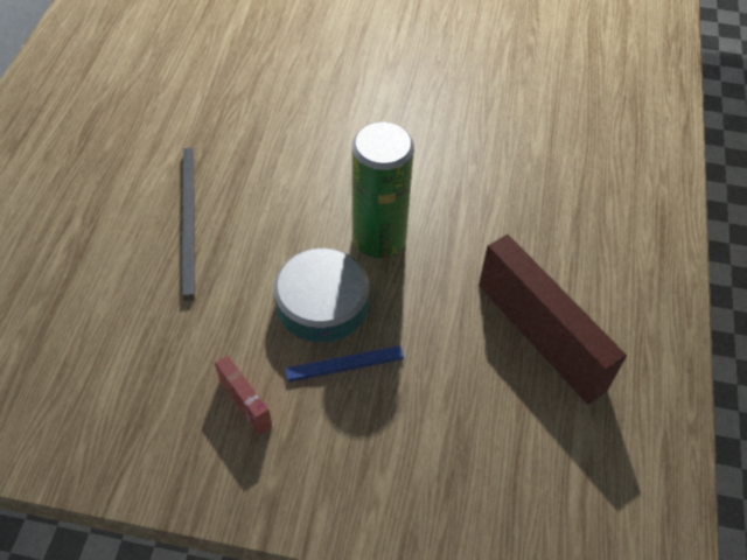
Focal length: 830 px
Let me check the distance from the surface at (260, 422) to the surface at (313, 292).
13 cm
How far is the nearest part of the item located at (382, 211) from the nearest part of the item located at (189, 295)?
15 cm
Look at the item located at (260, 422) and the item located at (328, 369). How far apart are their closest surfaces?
3 cm
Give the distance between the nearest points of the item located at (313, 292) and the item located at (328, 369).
2 cm
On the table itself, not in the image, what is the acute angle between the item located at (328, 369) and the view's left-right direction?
13 deg
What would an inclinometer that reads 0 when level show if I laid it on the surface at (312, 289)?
0 deg
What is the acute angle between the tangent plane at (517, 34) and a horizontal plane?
0 deg
